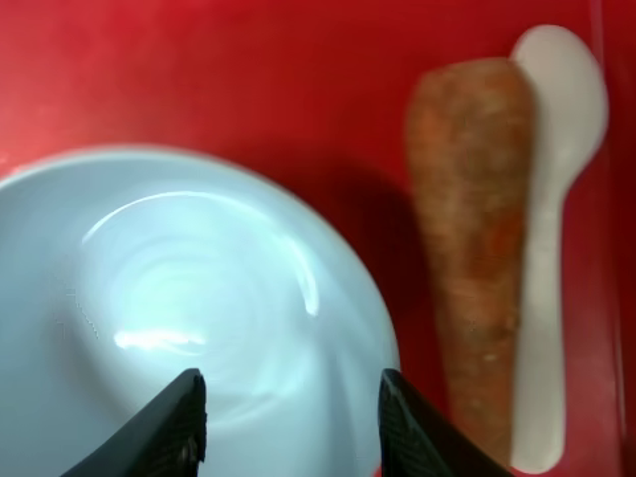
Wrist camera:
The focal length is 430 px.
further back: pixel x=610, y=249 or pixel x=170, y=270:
pixel x=610, y=249
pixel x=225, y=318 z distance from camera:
13.6 cm
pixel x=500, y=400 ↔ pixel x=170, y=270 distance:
11.5 cm
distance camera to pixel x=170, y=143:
14.0 cm
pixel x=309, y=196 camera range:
14.6 cm
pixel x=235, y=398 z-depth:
13.7 cm
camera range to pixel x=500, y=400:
14.4 cm
